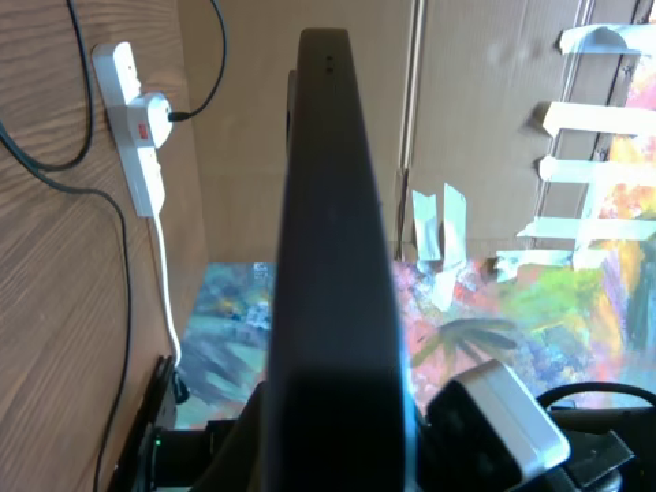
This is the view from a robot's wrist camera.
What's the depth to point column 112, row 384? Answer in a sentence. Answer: That's 46.5 centimetres.
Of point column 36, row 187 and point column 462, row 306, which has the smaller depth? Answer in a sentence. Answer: Point column 36, row 187 is nearer the lens.
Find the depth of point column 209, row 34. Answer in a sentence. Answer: I'd say 81.0 centimetres.
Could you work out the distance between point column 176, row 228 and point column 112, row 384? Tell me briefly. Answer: About 32.7 centimetres, straight-line.
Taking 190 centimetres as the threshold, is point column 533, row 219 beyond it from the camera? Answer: No.
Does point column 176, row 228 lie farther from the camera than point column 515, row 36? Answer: No.
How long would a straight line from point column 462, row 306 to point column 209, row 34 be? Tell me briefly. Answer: 85.3 centimetres or so.
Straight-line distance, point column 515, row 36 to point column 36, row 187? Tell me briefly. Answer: Around 87.0 centimetres, point to point.
